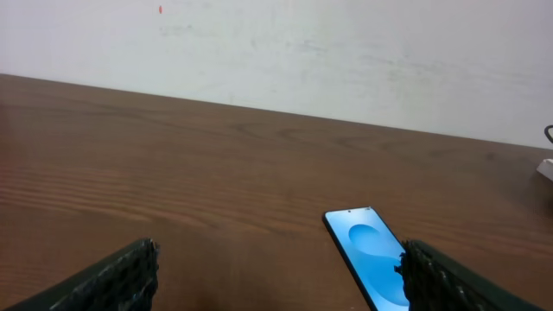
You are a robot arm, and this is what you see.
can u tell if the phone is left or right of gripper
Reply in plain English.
The phone lies to the gripper's right.
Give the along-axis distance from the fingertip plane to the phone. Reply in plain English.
The remaining forward travel before the fingers are even with the phone is 0.171 meters.
